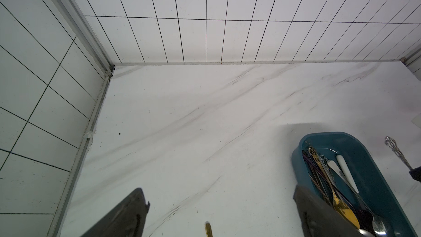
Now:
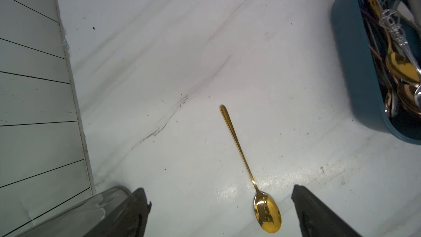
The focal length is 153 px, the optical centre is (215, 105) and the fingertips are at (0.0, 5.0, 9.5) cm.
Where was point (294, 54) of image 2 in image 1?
[269, 185]
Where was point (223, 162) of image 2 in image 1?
out of view
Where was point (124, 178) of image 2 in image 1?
out of view
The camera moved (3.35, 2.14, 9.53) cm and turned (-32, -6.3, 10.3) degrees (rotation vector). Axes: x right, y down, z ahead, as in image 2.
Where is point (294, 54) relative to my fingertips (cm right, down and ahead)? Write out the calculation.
In image 1: (269, 185)
Lens distortion: small, but non-square pixels can throw off triangulation
Estimated depth ≈ 26.7 cm
Right of the camera ≈ 13.7 cm
Down from the camera ≈ -8.3 cm
From the fingertips = (right, down, depth) − fingertips = (13.7, -8.3, 26.7) − (0.0, 5.0, 9.5) = (13.7, -13.3, 17.2) cm
Between the fingers? no
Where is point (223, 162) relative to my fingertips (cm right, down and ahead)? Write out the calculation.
In image 1: out of view, so can't triangulate
Estimated depth ≈ 27.3 cm
Right of the camera ≈ 1.3 cm
Down from the camera ≈ 9.5 cm
From the fingertips = (right, down, depth) − fingertips = (1.3, 9.5, 27.3) − (0.0, 5.0, 9.5) = (1.3, 4.5, 17.8) cm
Between the fingers? no
